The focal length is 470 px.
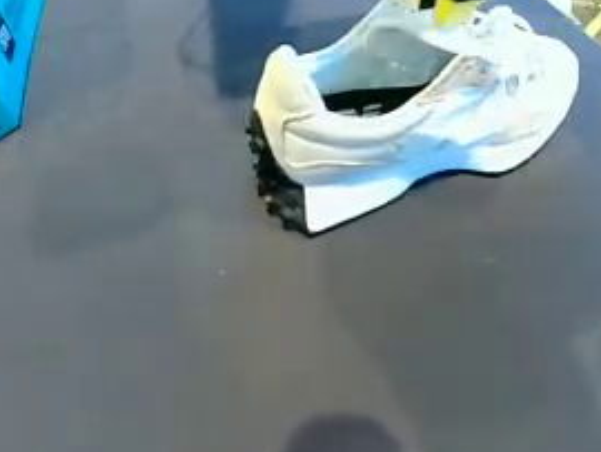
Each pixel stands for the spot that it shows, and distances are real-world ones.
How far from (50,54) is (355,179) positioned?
0.479m

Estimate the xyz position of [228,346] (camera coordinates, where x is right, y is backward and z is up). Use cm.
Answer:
(-4.8, -29.5, -7.6)

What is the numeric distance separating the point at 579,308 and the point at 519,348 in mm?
58

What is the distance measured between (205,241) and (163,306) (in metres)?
0.056

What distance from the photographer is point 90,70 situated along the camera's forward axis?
0.490 m

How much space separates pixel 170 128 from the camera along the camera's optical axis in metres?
0.412

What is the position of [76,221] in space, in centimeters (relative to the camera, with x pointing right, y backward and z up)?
(-19.0, -36.8, 1.1)

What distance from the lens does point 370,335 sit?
11.37 inches

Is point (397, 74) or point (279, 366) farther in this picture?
point (397, 74)

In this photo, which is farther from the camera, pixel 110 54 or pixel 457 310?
pixel 110 54

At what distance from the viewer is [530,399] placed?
25.3 cm

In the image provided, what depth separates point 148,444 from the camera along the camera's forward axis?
0.869 ft

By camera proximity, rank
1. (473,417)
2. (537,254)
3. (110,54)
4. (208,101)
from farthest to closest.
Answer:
(110,54) → (208,101) → (537,254) → (473,417)

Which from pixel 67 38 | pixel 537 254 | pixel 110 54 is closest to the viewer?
pixel 537 254

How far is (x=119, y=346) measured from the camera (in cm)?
30.3

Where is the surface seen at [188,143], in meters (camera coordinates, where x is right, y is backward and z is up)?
(-0.098, -0.397, 0.073)

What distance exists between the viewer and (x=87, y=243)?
0.354m

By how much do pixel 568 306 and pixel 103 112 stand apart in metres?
0.449

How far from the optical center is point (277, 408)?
0.884ft

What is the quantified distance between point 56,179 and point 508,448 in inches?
16.86

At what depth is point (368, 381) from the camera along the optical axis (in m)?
0.272

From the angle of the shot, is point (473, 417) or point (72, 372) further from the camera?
point (72, 372)

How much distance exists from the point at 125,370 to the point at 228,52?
32.7 cm
